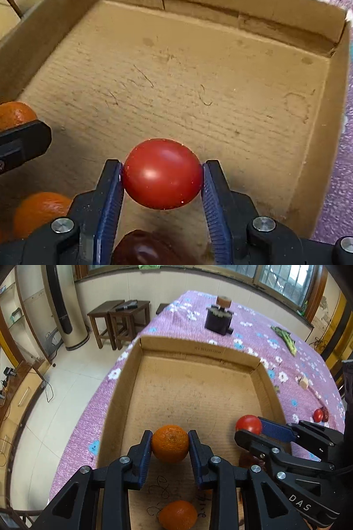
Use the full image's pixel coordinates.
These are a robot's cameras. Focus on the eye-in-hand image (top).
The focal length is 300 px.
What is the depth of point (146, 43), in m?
0.206
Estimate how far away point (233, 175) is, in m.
0.144
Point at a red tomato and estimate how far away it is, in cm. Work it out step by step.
Pixel: (162, 173)
Opposite edges: (122, 174), (203, 174)
Size in pixels = 203 − 122 = 81 px
Actual size ≈ 3.1 cm
Depth = focal length × actual size / size in pixels = 300 × 3.1 / 81 = 11.5 cm
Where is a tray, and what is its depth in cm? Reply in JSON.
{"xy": [342, 68], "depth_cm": 13.6}
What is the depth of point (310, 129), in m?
0.149
